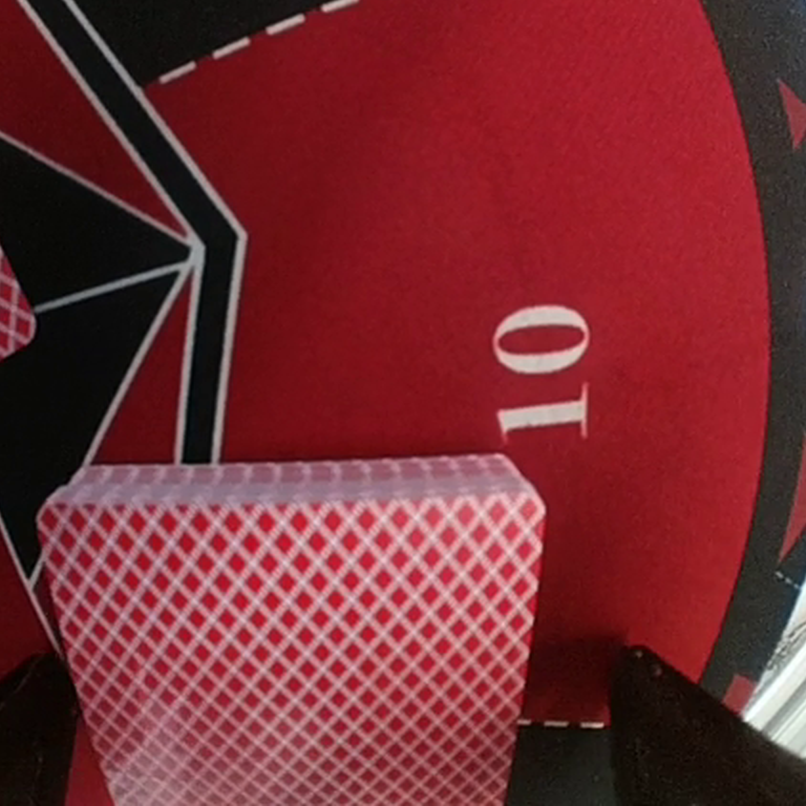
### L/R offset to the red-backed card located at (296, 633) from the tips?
0.6 centimetres to the left.

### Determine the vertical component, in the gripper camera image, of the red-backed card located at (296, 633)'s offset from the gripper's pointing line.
It's 2.3 centimetres up.

